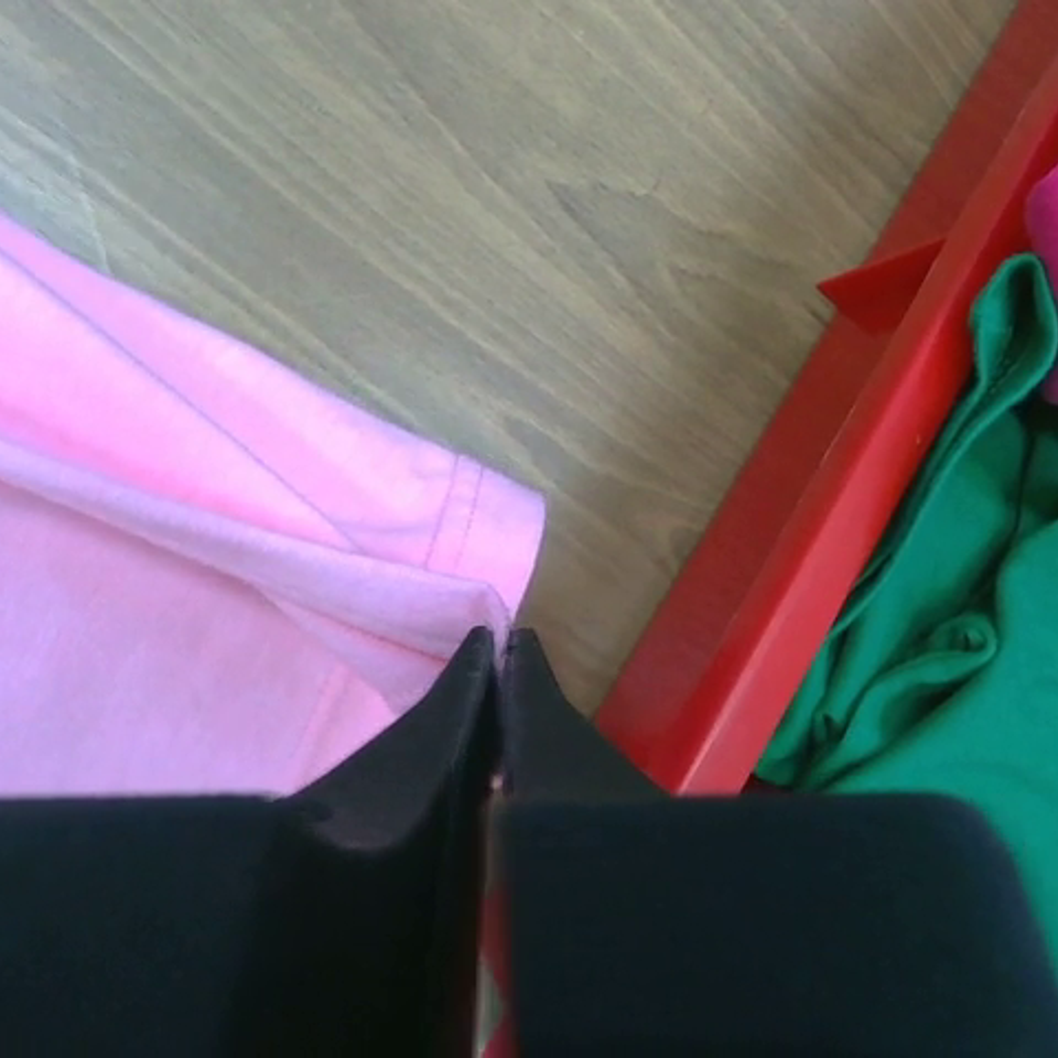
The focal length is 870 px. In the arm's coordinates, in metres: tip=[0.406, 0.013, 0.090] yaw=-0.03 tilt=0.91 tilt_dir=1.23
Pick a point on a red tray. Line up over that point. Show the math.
Red tray: at (816, 532)
Spot straight below the gripper: (402, 607)
Offset right in the image ≈ 0.065 m
Offset up in the image ≈ 0.019 m
Image right, in the arm's axes = (cos(yaw), sin(yaw)) = (cos(-0.03), sin(-0.03)) = (1.000, -0.030)
Image up, in the arm's axes = (-sin(yaw), cos(yaw)) = (0.030, 1.000)
Move = offset right · image right + offset up · image up = 0.065 · (1.000, -0.030) + 0.019 · (0.030, 1.000) = (0.066, 0.017) m
Goal = tip + move = (0.406, 0.013) + (0.066, 0.017) = (0.472, 0.030) m
Distance to move = √(0.066² + 0.017²) = 0.068 m
Lined up to begin with (within 0.02 m)? 0.068 ≥ 0.02, so no
